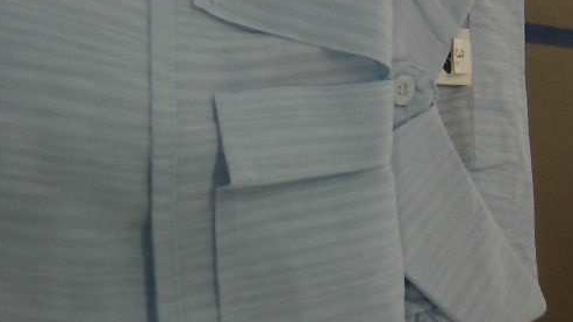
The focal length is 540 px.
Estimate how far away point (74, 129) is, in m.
0.15
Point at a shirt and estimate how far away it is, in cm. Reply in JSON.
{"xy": [148, 154], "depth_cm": 16.1}
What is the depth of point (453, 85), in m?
0.23
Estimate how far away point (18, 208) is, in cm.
14.5
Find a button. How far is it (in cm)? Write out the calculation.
Pixel: (403, 81)
Edge pixels: (405, 74), (405, 105)
Span in pixels = 105 − 74 = 31 px
True span ≈ 1.2 cm
Depth = focal length × true span ÷ span in pixels = 540 × 1.2 ÷ 31 = 20.9 cm
